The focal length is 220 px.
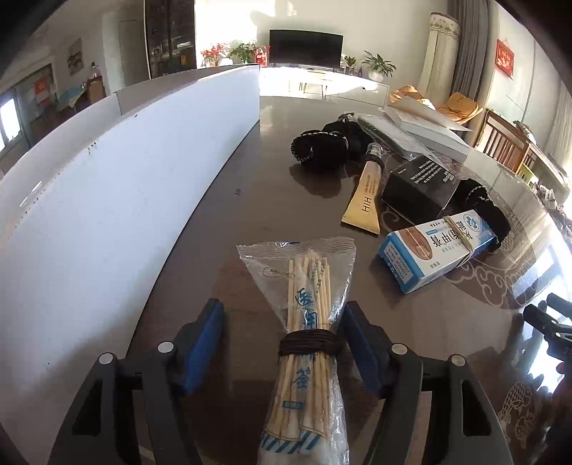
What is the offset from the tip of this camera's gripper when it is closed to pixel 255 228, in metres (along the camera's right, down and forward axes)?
(-0.019, -0.049, 0.038)

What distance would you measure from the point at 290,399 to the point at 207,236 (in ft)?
0.419

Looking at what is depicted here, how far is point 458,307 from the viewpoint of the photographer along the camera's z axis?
0.126 m

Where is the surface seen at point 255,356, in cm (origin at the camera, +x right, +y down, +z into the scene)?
(-1.4, 6.0, 11.0)

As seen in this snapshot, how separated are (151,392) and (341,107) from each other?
55.5cm

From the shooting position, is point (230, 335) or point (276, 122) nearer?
point (230, 335)

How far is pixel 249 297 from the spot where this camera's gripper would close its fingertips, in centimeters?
1.9

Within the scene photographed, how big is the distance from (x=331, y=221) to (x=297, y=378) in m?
0.128

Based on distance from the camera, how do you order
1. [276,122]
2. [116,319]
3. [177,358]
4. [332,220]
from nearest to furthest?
[177,358], [116,319], [332,220], [276,122]

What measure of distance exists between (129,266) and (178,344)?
0.191ft

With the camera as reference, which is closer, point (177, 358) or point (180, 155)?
point (177, 358)

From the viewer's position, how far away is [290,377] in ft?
0.262

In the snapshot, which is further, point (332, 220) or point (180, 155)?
point (332, 220)

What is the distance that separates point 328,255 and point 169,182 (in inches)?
4.42

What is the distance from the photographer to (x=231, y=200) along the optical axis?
0.189 meters

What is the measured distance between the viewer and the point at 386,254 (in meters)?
0.144

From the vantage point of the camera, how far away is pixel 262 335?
4.64 inches

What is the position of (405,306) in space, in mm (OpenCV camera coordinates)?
(86, 41, 130)

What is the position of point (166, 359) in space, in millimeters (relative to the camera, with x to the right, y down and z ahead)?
(-41, 40, 64)

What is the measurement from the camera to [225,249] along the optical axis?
0.155 meters

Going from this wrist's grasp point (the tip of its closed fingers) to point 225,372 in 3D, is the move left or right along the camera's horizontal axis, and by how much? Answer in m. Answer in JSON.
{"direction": "left", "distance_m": 0.030}

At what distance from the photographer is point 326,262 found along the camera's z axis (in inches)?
4.85

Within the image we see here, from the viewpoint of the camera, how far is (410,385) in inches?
2.05

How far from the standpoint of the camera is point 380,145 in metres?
0.291

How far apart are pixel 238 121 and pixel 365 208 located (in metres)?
0.180

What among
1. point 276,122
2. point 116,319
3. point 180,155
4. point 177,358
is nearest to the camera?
point 177,358

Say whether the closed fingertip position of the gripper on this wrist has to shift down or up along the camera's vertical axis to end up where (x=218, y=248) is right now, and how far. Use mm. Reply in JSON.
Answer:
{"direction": "up", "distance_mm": 34}
